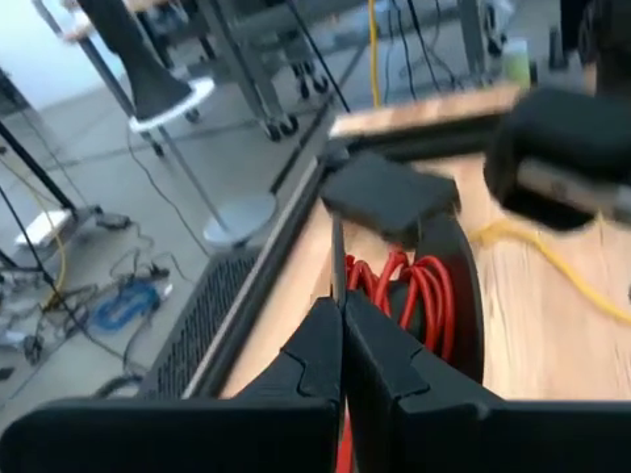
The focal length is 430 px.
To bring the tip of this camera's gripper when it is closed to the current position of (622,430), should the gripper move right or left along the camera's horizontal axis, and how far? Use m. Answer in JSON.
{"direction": "right", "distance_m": 0.018}

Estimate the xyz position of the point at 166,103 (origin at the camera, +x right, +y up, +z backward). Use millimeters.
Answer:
(-594, 531, -1677)

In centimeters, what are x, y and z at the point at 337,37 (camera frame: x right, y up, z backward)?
(11.8, 109.8, -235.6)

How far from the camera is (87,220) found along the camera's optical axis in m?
2.75

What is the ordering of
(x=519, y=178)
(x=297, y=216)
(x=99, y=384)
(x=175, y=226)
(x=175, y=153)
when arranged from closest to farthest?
(x=519, y=178)
(x=297, y=216)
(x=99, y=384)
(x=175, y=153)
(x=175, y=226)

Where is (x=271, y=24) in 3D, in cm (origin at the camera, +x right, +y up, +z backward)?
(-22.5, 107.9, -215.9)

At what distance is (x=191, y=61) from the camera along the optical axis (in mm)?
3601

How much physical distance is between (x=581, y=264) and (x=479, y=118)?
0.26 m

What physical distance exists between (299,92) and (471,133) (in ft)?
8.61

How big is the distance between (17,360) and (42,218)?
1.00 m

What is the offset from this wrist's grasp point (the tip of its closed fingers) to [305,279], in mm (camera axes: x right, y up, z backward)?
(-18, -28, -373)

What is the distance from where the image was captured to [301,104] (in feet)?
9.80

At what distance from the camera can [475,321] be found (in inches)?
3.93

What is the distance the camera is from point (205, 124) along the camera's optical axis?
11.090 feet

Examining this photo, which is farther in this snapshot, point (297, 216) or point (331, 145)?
point (331, 145)

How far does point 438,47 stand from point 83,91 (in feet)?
15.00

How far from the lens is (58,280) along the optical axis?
234.3 centimetres

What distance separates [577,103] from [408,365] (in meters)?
0.11

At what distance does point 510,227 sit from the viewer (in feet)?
1.40

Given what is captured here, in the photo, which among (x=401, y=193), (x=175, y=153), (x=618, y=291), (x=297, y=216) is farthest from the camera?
(x=175, y=153)

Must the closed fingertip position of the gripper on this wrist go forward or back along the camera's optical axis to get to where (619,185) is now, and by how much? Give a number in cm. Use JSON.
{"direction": "forward", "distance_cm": 3.0}

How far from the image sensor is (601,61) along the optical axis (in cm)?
44.1

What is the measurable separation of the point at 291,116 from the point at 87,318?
1676mm

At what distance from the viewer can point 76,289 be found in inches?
85.73

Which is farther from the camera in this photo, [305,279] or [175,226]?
[175,226]

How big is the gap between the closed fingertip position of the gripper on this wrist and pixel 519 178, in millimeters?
90

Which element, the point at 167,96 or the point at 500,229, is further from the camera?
the point at 167,96
